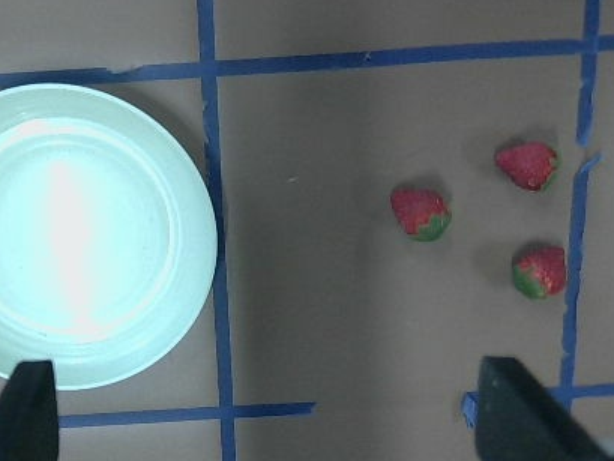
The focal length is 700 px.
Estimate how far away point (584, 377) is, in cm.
49.2
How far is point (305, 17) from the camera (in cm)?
43.4
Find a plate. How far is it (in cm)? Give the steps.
Location: (60, 224)
Endpoints: (58, 84), (58, 386)
Span in pixels = 386 − 84 = 302 px
Real span ≈ 19.8 cm
Depth = focal length × real span ÷ span in pixels = 700 × 19.8 ÷ 302 = 45.9 cm
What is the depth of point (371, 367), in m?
0.488
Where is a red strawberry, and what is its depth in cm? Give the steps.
Location: (530, 162)
Endpoints: (526, 143), (526, 189)
Span in pixels = 189 − 143 = 46 px
Real span ≈ 2.9 cm
Depth = focal length × real span ÷ span in pixels = 700 × 2.9 ÷ 46 = 44.1 cm
